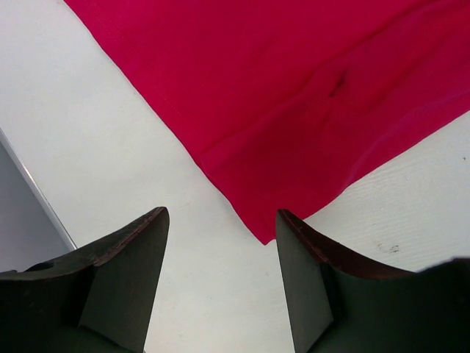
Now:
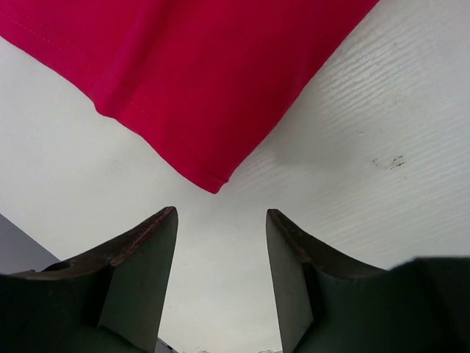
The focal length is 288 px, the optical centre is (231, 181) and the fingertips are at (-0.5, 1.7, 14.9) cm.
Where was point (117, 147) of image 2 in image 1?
[194, 194]
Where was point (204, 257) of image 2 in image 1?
[231, 294]
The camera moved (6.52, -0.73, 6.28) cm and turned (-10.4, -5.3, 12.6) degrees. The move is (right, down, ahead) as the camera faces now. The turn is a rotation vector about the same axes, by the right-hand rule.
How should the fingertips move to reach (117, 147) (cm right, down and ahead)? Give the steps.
Same point in image 1: (194, 194)
Lens distortion: small
Without the rotation = (194, 194) rotated by (10.4, 5.3, -12.6) degrees = (219, 147)
Disparity in x = 219 - 117 = 102 px
Pixels from centre = 219 - 231 = -12 px
Depth = (focal length * move right - pixels from centre * move ahead) / disparity = (288 * 6.52 - (-12) * 6.28) / 102 = (1877.76 - (-75.36)) / 102 = 1953.12 / 102 = 19.1 cm
Right of the camera = (x - centre x) * depth / focal length = (117 - 231) * 19.1 / 288 = -7.6 cm
Down from the camera = (y - centre y) * depth / focal length = (147 - 181) * 19.1 / 288 = -2.3 cm
Offset = (right, down, depth) - fingertips = (-7.6, -2.3, 19.1) - (-0.5, 1.7, 14.9) = (-7.1, -4.0, 4.2) cm
Between the fingers? no
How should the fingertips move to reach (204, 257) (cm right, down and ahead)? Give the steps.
Same point in image 1: (231, 294)
Lens distortion: small
Without the rotation = (231, 294) rotated by (10.4, 5.3, -12.6) degrees = (275, 233)
Disparity in x = 275 - 204 = 71 px
Pixels from centre = 275 - 231 = 44 px
Depth = (focal length * move right - pixels from centre * move ahead) / disparity = (288 * 6.52 - 44 * 6.28) / 71 = (1877.76 - 276.32) / 71 = 1601.44 / 71 = 22.6 cm
Right of the camera = (x - centre x) * depth / focal length = (204 - 231) * 22.6 / 288 = -2.1 cm
Down from the camera = (y - centre y) * depth / focal length = (257 - 181) * 22.6 / 288 = 6.0 cm
Offset = (right, down, depth) - fingertips = (-2.1, 6.0, 22.6) - (-0.5, 1.7, 14.9) = (-1.6, 4.3, 7.7) cm
Between the fingers? no
